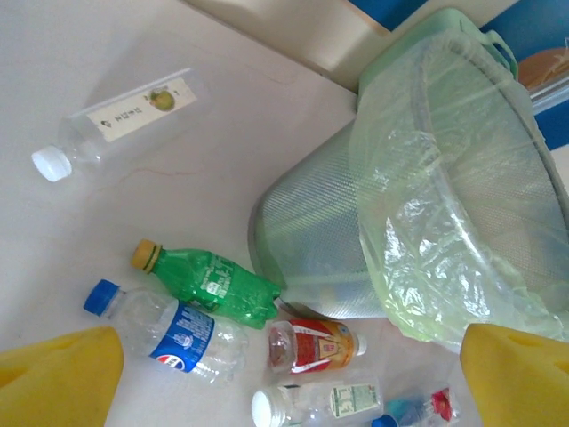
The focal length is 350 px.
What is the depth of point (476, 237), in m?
0.217
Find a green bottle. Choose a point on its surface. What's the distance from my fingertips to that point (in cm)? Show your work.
Where the fingertips would meet: at (290, 343), depth ≈ 9.4 cm
Green bottle: at (206, 280), depth ≈ 34.5 cm
Forward = object depth - fingertip depth = 34.5 - 9.4 = 25.1 cm
Right of the fingertips ≈ -7.9 cm
Down from the fingertips ≈ 3.2 cm
Straight-line distance = √(forward² + right² + down²) = √(25.1² + (-7.9)² + 3.2²) = 26.5 cm
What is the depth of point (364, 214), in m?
0.281
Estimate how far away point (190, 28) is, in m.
0.521
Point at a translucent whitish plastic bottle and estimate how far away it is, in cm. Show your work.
Location: (163, 328)
Edge pixels: (88, 296), (244, 362)
Size in pixels = √((244 - 88)² + (362 - 296)²) = 169 px
True size ≈ 15.7 cm
Distance from the camera = focal length × true size / size in pixels = 350 × 15.7 / 169 = 32.5 cm
